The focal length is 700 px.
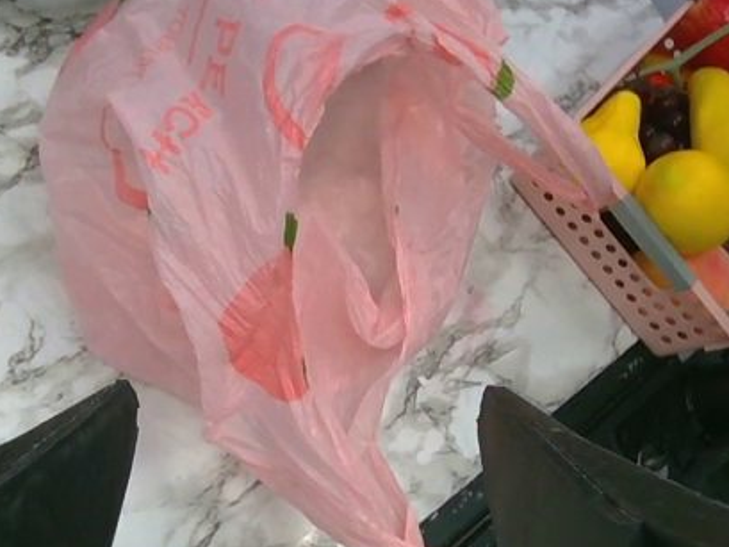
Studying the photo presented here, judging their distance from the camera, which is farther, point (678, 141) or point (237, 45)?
point (678, 141)

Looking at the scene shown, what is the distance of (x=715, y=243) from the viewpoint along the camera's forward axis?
0.505m

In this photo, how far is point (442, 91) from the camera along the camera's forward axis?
17.01 inches

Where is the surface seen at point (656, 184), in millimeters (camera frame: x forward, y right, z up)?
(488, 200, 60)

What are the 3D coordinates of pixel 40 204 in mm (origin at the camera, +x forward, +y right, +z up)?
(388, -183, 39)

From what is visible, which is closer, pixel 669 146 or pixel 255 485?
pixel 255 485

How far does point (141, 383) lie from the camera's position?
1.248 feet

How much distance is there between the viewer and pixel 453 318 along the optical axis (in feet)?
1.619

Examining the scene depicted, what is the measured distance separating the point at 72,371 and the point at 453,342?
250 millimetres

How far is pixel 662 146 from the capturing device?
54.5 centimetres

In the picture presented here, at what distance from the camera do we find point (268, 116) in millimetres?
305

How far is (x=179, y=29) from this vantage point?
33.1 cm

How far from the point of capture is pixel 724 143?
20.72 inches

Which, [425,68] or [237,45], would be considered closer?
[237,45]

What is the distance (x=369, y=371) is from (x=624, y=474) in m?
0.276

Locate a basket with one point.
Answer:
[599,244]

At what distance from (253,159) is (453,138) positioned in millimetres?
190

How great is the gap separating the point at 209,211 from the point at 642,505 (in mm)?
247
